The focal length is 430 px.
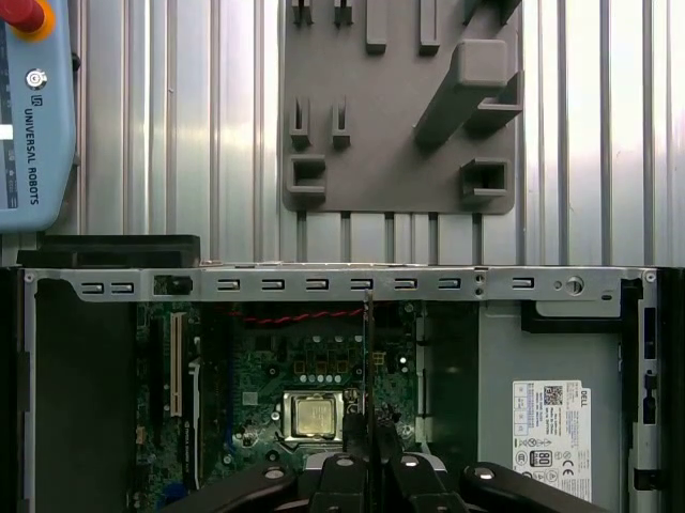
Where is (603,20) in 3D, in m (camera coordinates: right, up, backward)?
(0.241, 0.222, -0.385)

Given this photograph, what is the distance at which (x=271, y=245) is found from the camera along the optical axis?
37.9 cm

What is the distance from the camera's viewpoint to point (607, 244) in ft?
1.255

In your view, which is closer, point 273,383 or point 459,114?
point 459,114

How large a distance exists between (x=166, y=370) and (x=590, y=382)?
1.039 ft

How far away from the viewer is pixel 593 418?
22.6 centimetres

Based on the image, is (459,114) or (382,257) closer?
(459,114)

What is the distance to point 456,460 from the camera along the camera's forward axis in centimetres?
26.9

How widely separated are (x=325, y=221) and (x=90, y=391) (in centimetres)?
22.2

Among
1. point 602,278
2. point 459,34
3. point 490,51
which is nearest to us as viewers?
point 602,278

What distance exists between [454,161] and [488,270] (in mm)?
193

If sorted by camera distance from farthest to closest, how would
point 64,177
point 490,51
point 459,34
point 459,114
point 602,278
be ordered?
point 459,34, point 64,177, point 459,114, point 490,51, point 602,278

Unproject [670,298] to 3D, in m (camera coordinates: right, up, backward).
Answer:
(0.167, -0.019, -0.213)

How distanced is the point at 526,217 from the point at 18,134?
440mm

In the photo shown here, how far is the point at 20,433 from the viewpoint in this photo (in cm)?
21.5

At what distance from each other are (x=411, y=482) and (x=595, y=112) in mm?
404

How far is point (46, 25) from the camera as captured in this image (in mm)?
342

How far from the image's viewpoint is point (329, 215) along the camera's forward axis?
381 mm

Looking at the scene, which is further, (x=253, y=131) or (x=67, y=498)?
(x=253, y=131)

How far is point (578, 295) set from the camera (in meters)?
0.213

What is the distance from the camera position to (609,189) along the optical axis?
0.383 metres

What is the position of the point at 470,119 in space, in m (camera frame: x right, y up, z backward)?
(0.111, 0.123, -0.363)

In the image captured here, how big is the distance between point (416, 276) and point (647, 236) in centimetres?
29.8
